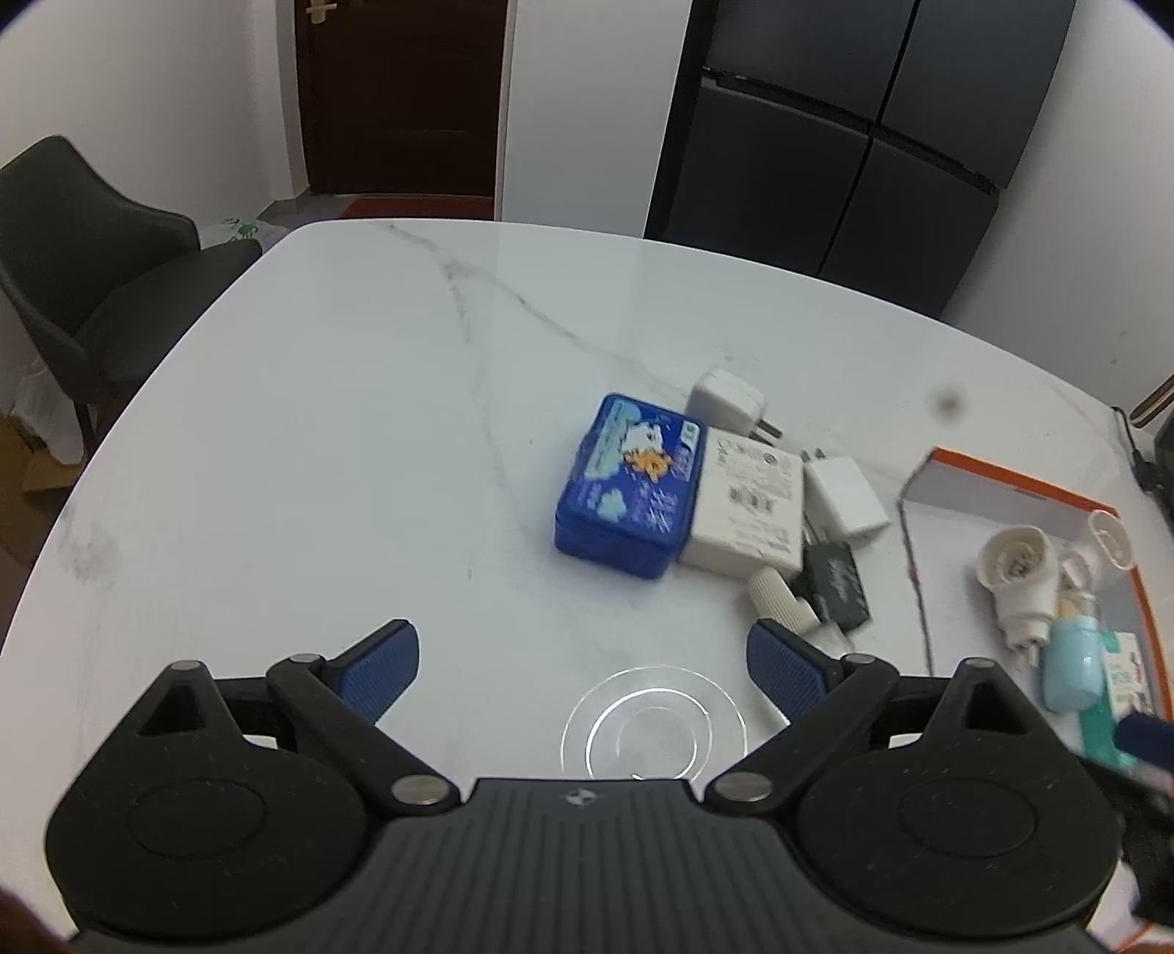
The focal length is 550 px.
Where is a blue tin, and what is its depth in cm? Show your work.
Location: (625, 505)
Edges: (573, 466), (693, 506)
Size in pixels = √((693 − 573)² + (506 − 466)²) = 126 px
Physical size ≈ 6.1 cm
Depth = focal length × physical size ÷ size in pixels = 550 × 6.1 ÷ 126 = 26.6 cm
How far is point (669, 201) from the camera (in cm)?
113.8
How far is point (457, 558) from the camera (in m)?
0.264
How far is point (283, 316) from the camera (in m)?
0.360
